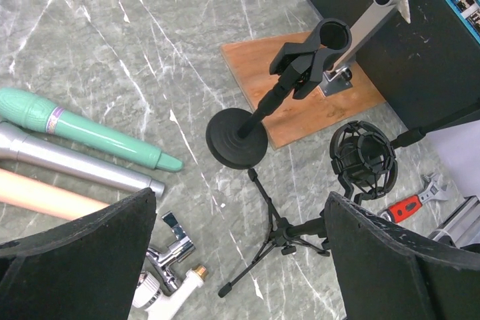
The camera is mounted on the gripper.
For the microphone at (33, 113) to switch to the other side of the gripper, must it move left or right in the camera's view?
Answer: Right
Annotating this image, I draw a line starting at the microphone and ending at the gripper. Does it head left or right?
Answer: Right
